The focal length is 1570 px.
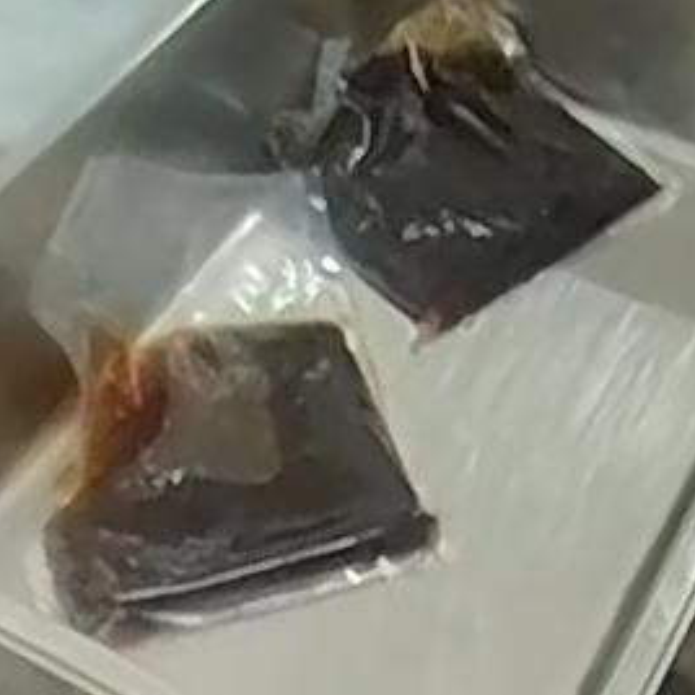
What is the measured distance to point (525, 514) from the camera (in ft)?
2.35

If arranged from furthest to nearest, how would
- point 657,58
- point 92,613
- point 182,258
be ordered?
point 657,58, point 182,258, point 92,613

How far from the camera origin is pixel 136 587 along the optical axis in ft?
2.19

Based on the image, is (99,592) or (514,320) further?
(514,320)

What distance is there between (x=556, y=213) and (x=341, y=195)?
4.58 inches

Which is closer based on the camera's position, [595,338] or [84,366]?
[84,366]

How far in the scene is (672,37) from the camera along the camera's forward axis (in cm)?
86.6

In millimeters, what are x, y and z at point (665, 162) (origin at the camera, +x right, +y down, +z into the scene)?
(176, -103, 871)

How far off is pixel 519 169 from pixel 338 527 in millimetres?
256

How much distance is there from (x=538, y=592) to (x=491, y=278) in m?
0.19

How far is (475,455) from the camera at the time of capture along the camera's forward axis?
735mm

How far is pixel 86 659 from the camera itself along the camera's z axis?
49.0cm

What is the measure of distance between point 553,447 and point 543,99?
0.24 metres

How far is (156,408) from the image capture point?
0.72 meters

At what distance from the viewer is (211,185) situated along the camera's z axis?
0.76m

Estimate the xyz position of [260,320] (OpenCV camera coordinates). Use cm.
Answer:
(-4.4, -1.4, 78.9)

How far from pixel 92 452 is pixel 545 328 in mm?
244

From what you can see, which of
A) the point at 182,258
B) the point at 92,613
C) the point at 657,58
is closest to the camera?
the point at 92,613

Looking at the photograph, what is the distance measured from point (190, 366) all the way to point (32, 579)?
13.1 centimetres

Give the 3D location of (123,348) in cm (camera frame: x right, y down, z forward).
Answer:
(-10.6, 0.1, 74.0)

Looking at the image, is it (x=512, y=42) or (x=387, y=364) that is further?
(x=512, y=42)

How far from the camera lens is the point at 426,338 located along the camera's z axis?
789mm

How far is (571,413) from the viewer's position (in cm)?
75.8
